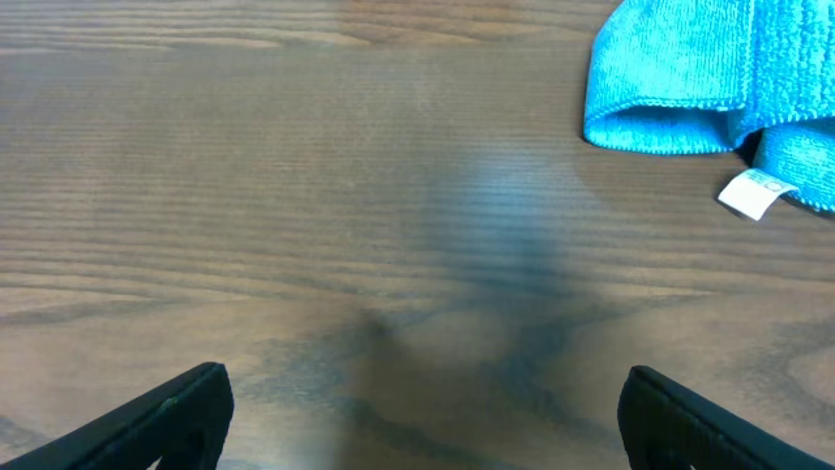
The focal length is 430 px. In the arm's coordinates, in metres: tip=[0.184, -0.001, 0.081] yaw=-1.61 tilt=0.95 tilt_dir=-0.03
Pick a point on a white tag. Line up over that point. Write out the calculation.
White tag: pixel (754, 188)
Spot straight below the gripper: (421, 420)
Gap right in the picture ≈ 0.172 m
Gap up in the picture ≈ 0.110 m
Picture right, in the arm's axes = (cos(yaw), sin(yaw)) = (cos(-1.61), sin(-1.61)) = (-0.039, -0.999)
Picture up, in the arm's axes = (-sin(yaw), cos(yaw)) = (0.999, -0.039)
Move = gap right × picture right + gap up × picture up = 0.172 × (-0.039, -0.999) + 0.110 × (0.999, -0.039) = (0.103, -0.176) m
Goal = tip + move = (0.184, -0.001) + (0.103, -0.176) = (0.287, -0.177) m
Distance to move = √(0.103² + (-0.176)²) = 0.204 m
Lined up to begin with (within 0.02 m)? 0.204 ≥ 0.02, so no
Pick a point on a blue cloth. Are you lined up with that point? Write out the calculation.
Blue cloth: pixel (711, 71)
Spot straight below the gripper: (421, 420)
Gap right in the picture ≈ 0.133 m
Gap up in the picture ≈ 0.143 m
Picture right, in the arm's axes = (cos(yaw), sin(yaw)) = (cos(-1.61), sin(-1.61)) = (-0.039, -0.999)
Picture up, in the arm's axes = (-sin(yaw), cos(yaw)) = (0.999, -0.039)
Move = gap right × picture right + gap up × picture up = 0.133 × (-0.039, -0.999) + 0.143 × (0.999, -0.039) = (0.138, -0.138) m
Goal = tip + move = (0.184, -0.001) + (0.138, -0.138) = (0.322, -0.139) m
Distance to move = √(0.138² + (-0.138)²) = 0.195 m
Lined up (within 0.02 m)? 0.195 ≥ 0.02, so no
